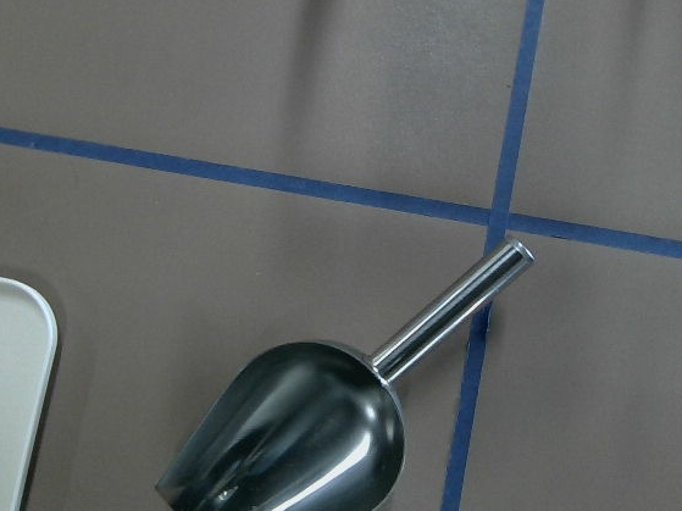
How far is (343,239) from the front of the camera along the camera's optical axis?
332 mm

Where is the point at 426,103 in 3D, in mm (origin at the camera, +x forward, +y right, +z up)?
(335, 51, 91)

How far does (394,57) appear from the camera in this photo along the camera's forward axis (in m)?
0.340

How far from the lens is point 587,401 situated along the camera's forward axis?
0.311 meters

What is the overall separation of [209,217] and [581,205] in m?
0.218

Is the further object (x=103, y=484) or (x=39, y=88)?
(x=39, y=88)

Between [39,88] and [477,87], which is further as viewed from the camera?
[39,88]

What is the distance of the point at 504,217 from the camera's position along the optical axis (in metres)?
0.325

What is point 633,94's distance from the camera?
0.325 m

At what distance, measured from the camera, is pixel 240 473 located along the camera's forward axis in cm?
30.6

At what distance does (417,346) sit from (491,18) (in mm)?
203

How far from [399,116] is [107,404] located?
0.242 meters

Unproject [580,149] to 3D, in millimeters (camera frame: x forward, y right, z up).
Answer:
(325, 139, 62)

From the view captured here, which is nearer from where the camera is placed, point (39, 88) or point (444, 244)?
point (444, 244)

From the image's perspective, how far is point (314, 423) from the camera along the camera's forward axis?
0.301 meters

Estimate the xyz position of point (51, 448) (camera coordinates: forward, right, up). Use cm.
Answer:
(33.3, -17.0, -11.3)

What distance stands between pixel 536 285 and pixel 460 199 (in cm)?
6.6

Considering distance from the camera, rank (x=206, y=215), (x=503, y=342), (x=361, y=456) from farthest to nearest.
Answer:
(x=206, y=215) > (x=503, y=342) > (x=361, y=456)

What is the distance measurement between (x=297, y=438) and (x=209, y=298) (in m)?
0.097

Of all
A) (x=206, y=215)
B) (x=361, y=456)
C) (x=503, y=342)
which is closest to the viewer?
(x=361, y=456)

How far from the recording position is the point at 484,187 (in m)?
0.327

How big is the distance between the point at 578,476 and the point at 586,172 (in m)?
0.171

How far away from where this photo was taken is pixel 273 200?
0.337 meters
